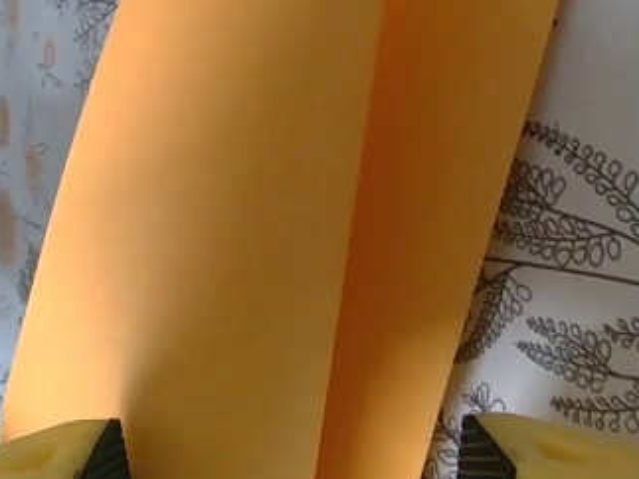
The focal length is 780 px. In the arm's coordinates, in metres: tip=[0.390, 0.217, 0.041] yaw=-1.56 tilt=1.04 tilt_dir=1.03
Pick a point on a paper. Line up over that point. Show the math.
Paper: pixel (210, 202)
Spot straight below the gripper: (313, 447)
Error right in the image: about -0.005 m
Error up in the image: about 0.031 m
Image right, in the arm's axes = (cos(yaw), sin(yaw)) = (cos(-1.56), sin(-1.56)) = (0.011, -1.000)
Image up, in the arm's axes = (-sin(yaw), cos(yaw)) = (1.000, 0.011)
Move = error right * image right + error up * image up = -0.005 * (0.011, -1.000) + 0.031 * (1.000, 0.011) = (0.031, 0.005) m
Target = tip + move = (0.390, 0.217) + (0.031, 0.005) = (0.421, 0.222) m
Length of the move = sqrt(0.031^2 + 0.005^2) = 0.031 m
Already lined up (within 0.02 m)? 0.031 >= 0.02, so no
